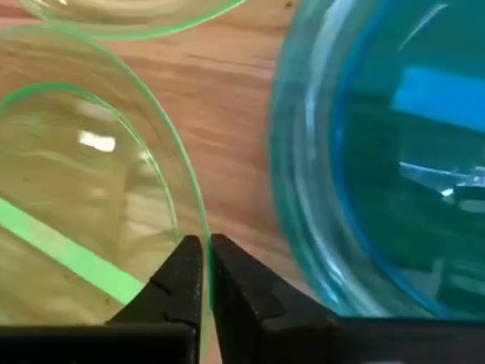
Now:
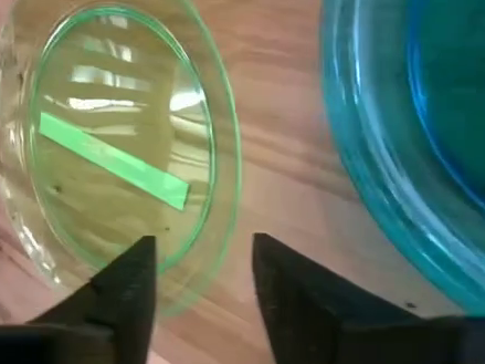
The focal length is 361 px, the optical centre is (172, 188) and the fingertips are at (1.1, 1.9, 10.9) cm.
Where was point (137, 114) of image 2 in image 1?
[87, 197]
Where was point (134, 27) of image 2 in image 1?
[85, 108]
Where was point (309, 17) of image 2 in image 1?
[249, 117]
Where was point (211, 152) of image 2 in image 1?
[176, 240]
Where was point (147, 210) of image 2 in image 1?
[89, 298]
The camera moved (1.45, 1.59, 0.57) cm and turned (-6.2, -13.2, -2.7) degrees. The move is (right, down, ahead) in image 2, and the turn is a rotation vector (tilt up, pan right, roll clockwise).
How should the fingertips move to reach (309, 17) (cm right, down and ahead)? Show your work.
Same point in image 1: (249, 117)
Lens distortion: small
Corrected for the turn = (249, 117) rotated by (6.2, 13.2, 2.7) degrees = (351, 74)
Parallax in y = 74 - 17 = 57 px
Pixels from centre = 74 - 188 = -114 px
Depth = (focal length * move down - pixels from centre * move ahead) / parallax = (361 * 1.59 - (-114) * 0.57) / 57 = (573.99 - (-64.98)) / 57 = 638.97 / 57 = 11.2 cm
Right of the camera = (x - centre x) * depth / focal length = (309 - 172) * 11.2 / 361 = 4.3 cm
Down from the camera = (y - centre y) * depth / focal length = (17 - 188) * 11.2 / 361 = -5.3 cm
From the fingertips = (right, down, depth) - fingertips = (4.3, -5.3, 11.2) - (1.1, 1.9, 10.9) = (3.2, -7.2, 0.3) cm
If I closed now, would that point be between the fingertips? no
